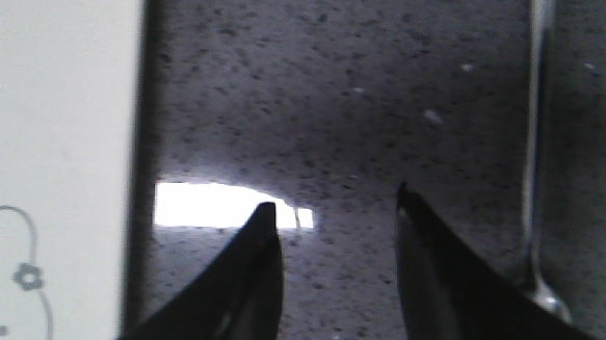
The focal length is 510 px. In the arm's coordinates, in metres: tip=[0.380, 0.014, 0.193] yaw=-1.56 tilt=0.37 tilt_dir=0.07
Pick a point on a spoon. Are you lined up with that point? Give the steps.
Spoon: at (532, 284)
Spot straight below the gripper: (345, 180)
Error right in the image ~ 0.071 m
Error up in the image ~ -0.042 m
Image right, in the arm's axes = (cos(yaw), sin(yaw)) = (cos(-1.56), sin(-1.56)) = (0.011, -1.000)
Image up, in the arm's axes = (-sin(yaw), cos(yaw)) = (1.000, 0.011)
Move = error right * image right + error up * image up = 0.071 * (0.011, -1.000) + (-0.042) * (1.000, 0.011) = (-0.041, -0.071) m
Target = tip + move = (0.380, 0.014) + (-0.041, -0.071) = (0.339, -0.057) m
Distance to move = sqrt((-0.041)**2 + (-0.071)**2) = 0.082 m
Lined up (within 0.02 m)? 0.082 >= 0.02, so no
